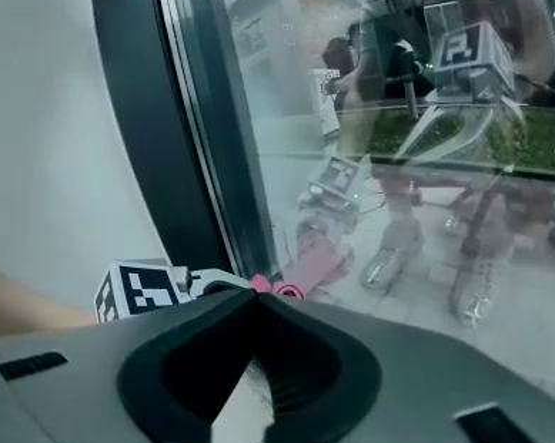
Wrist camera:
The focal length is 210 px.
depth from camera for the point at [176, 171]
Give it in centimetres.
Approximately 28.9 centimetres.
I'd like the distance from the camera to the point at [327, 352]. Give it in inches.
The camera is 2.6 inches from the point at [327, 352].
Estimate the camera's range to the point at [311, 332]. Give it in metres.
The camera is 0.074 metres from the point at [311, 332].
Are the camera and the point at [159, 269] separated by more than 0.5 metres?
no
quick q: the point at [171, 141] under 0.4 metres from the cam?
yes
